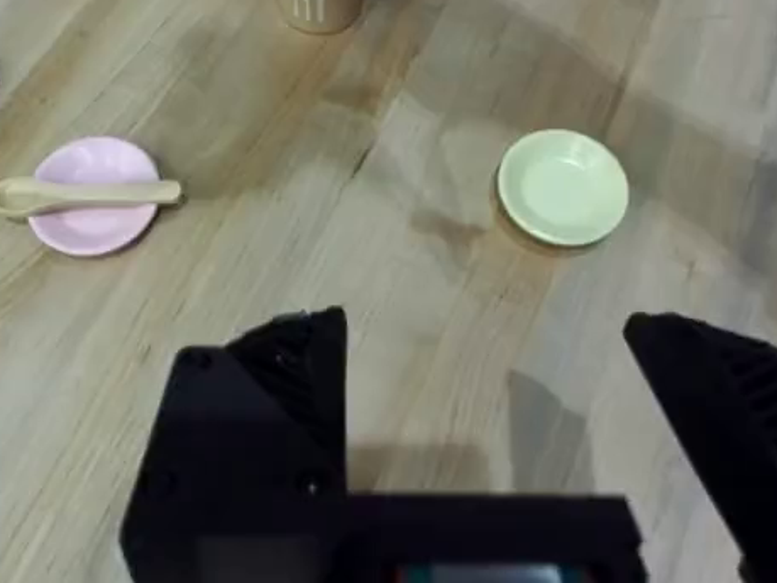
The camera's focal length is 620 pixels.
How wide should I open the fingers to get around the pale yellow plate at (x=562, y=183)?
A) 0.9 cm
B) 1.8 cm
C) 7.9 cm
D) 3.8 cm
C
